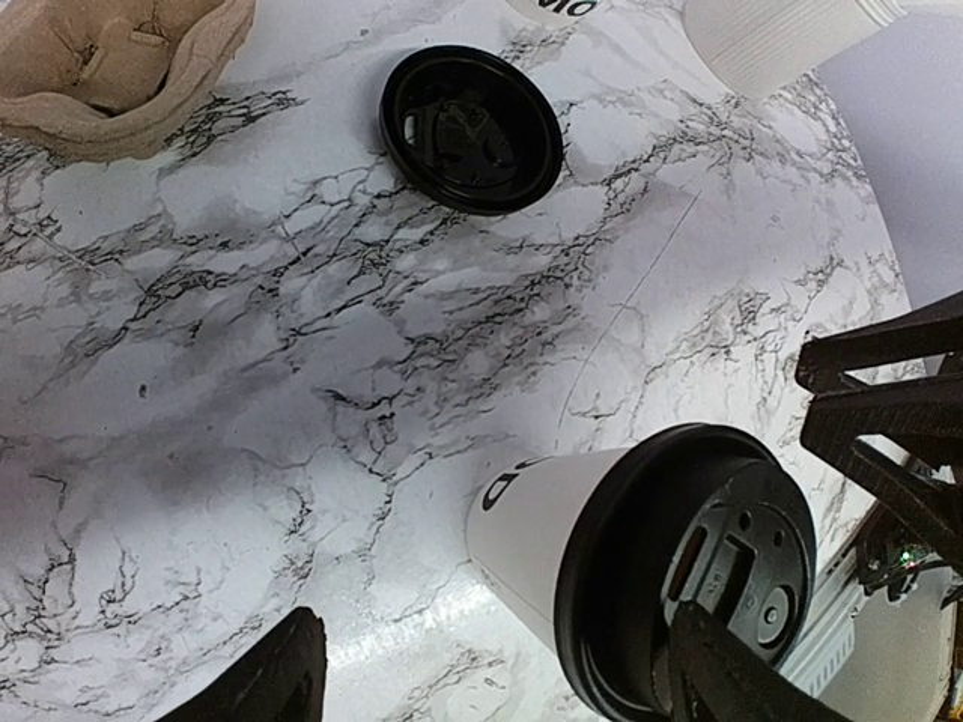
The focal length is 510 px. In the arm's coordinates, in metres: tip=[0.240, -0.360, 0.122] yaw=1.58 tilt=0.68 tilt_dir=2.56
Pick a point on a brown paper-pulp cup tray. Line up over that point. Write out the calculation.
Brown paper-pulp cup tray: at (101, 75)
Spot straight below the gripper: (381, 535)
Offset right in the image ~ -0.138 m
Offset up in the image ~ 0.188 m
Image right, in the arm's axes = (cos(yaw), sin(yaw)) = (cos(1.58), sin(1.58)) = (-0.009, 1.000)
Image up, in the arm's axes = (-sin(yaw), cos(yaw)) = (-1.000, -0.009)
Move = offset right * image right + offset up * image up = -0.138 * (-0.009, 1.000) + 0.188 * (-1.000, -0.009) = (-0.187, -0.140) m
New position = tip + move = (0.240, -0.360) + (-0.187, -0.140) = (0.053, -0.500) m
Distance to move = sqrt((-0.187)**2 + (-0.140)**2) = 0.234 m
Lined up before the move (within 0.02 m)? 0.234 >= 0.02, so no
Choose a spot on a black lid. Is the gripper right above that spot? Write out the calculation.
Black lid: at (470, 128)
Spot straight below the gripper: (381, 535)
Offset right in the image ~ 0.039 m
Offset up in the image ~ 0.186 m
Image right, in the arm's axes = (cos(yaw), sin(yaw)) = (cos(1.58), sin(1.58)) = (-0.009, 1.000)
Image up, in the arm's axes = (-sin(yaw), cos(yaw)) = (-1.000, -0.009)
Move = offset right * image right + offset up * image up = 0.039 * (-0.009, 1.000) + 0.186 * (-1.000, -0.009) = (-0.186, 0.037) m
New position = tip + move = (0.240, -0.360) + (-0.186, 0.037) = (0.054, -0.323) m
Distance to move = sqrt((-0.186)**2 + 0.037**2) = 0.190 m
Lined up (within 0.02 m)? 0.190 >= 0.02, so no
